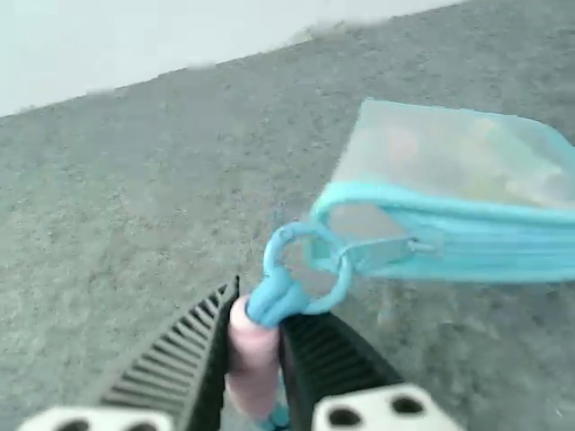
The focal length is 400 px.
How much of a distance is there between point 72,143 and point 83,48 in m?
0.103

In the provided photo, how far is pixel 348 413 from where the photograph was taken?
7.2 cm

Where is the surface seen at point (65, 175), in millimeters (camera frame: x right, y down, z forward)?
(-192, -36, 354)

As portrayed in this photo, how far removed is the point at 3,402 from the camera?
0.735ft

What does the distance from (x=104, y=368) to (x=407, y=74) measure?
1.009 feet

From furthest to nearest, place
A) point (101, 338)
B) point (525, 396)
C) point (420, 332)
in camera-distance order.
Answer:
point (101, 338) > point (420, 332) > point (525, 396)

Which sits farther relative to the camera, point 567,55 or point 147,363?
point 567,55

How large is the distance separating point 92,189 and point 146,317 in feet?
0.473

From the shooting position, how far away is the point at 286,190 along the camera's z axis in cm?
28.5

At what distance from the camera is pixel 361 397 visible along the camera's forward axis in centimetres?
7.4

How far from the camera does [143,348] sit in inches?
3.64

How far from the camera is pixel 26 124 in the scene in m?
0.433

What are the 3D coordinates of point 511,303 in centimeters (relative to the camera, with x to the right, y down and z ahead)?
(11.0, 4.2, 20.0)

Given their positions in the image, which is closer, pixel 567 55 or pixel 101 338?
pixel 101 338

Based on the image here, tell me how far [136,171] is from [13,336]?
0.148 meters

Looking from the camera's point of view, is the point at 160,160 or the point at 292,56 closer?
the point at 160,160

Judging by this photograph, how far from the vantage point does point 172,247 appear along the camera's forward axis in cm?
27.3

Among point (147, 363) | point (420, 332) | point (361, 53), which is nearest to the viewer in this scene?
point (147, 363)

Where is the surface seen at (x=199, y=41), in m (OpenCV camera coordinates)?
(-0.088, -0.178, 0.414)

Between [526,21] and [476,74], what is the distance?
0.089 metres

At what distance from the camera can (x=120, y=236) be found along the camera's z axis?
0.291m

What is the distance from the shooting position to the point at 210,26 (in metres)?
0.404

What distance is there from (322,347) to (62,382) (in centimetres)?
19.5
